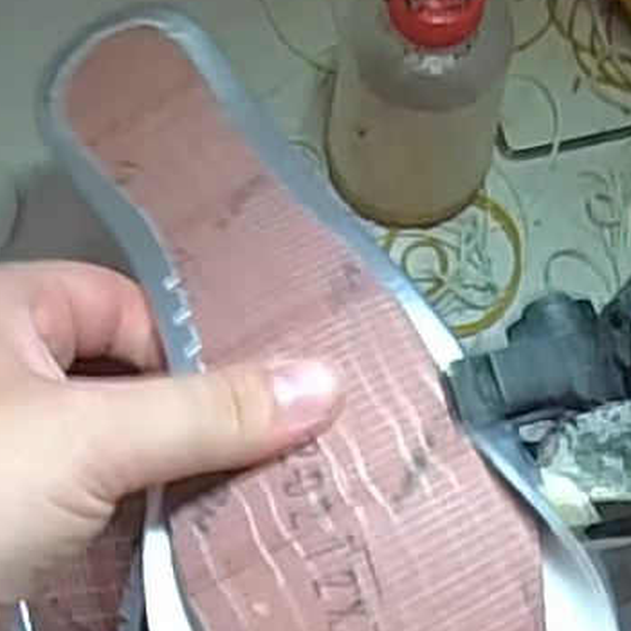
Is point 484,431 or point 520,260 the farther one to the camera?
point 520,260

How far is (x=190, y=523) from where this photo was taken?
9.26 inches

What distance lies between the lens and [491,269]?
447 mm

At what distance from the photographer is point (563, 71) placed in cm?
47.1

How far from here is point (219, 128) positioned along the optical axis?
0.971 feet

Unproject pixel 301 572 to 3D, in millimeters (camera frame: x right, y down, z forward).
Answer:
(-3, 54, 229)

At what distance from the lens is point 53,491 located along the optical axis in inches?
7.80

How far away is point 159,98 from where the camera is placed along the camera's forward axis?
1.001ft

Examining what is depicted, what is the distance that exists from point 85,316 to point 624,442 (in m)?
0.127

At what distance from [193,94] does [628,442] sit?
0.475 ft

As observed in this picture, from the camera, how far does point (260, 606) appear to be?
0.228 meters

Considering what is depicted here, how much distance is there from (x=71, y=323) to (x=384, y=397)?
73mm

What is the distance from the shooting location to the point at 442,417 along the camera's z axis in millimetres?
240

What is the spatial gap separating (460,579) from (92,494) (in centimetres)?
7.9

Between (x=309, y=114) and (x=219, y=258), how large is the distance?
0.645 ft

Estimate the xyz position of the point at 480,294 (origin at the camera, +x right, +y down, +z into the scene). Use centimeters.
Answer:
(6.5, -0.7, 44.3)

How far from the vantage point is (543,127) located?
0.462 metres

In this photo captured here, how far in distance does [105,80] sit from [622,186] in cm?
23.2

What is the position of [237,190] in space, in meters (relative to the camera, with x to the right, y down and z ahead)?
(-0.020, -0.031, 0.285)
